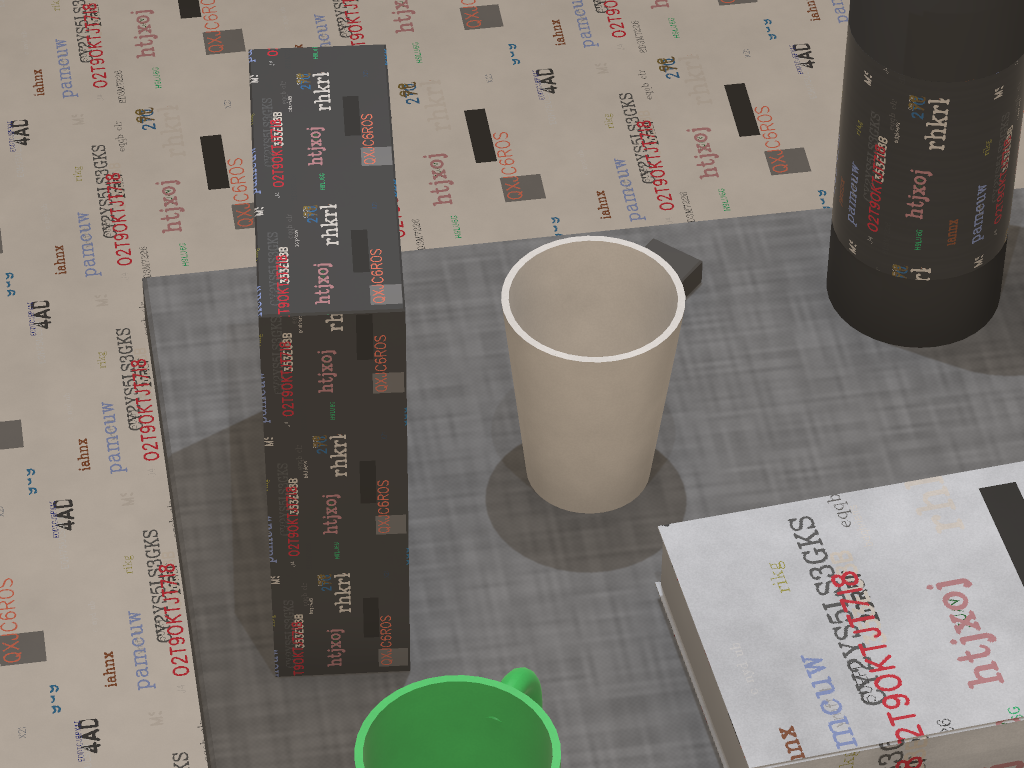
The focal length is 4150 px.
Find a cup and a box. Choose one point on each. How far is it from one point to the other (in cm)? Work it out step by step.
Cup: pixel (591, 399), depth ≈ 166.0 cm
Box: pixel (331, 358), depth ≈ 153.1 cm
Offset across the image ≈ 9.9 cm
Depth offset = 166.0 - 153.1 = 12.9 cm
Total distance = √(offset across the image² + depth offset²) = √(9.9² + 12.9²) = 16.3 cm
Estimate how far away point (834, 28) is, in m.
2.937
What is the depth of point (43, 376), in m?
2.681
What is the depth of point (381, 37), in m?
2.926
